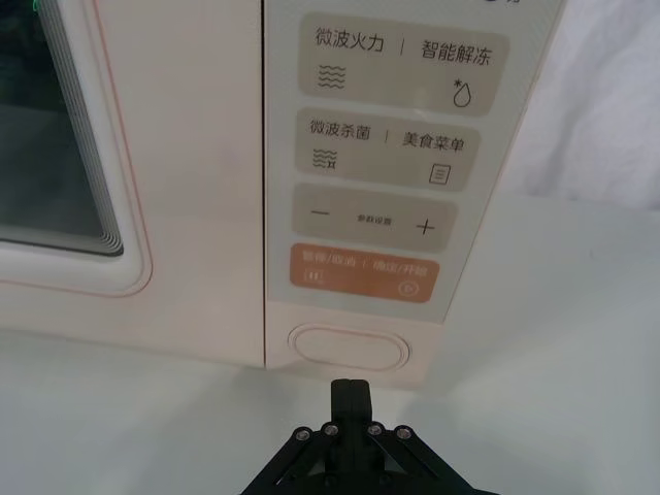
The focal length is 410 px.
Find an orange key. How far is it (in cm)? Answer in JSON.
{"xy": [364, 275], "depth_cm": 16.6}
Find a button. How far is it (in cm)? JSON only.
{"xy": [349, 349], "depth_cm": 19.5}
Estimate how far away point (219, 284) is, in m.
0.180
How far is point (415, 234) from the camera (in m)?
0.152
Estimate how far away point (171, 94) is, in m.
0.131
